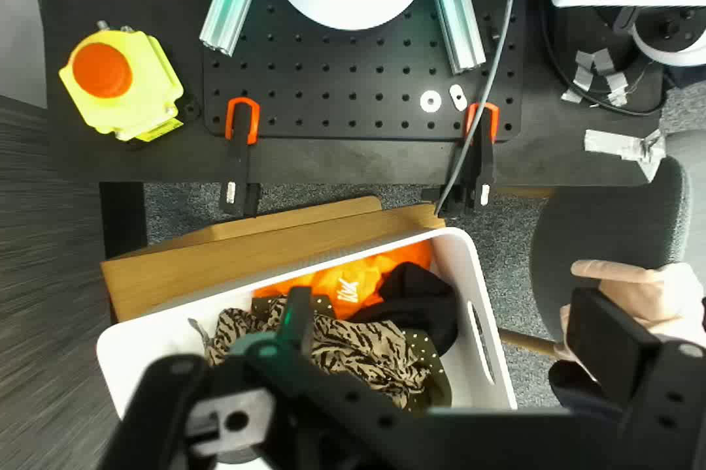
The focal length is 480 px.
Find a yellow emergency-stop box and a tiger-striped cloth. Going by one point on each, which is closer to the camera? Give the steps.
Yellow emergency-stop box: at (144, 98), depth ≈ 40.8 cm
Tiger-striped cloth: at (356, 343), depth ≈ 54.9 cm
Comparison: 40.8 < 54.9
Closer: yellow emergency-stop box
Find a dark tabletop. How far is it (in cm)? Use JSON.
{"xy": [350, 162], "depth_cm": 47.5}
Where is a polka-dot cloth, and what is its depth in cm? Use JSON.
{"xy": [437, 382], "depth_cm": 56.4}
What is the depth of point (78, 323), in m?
0.87
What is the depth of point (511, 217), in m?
1.36
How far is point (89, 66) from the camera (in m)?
0.39
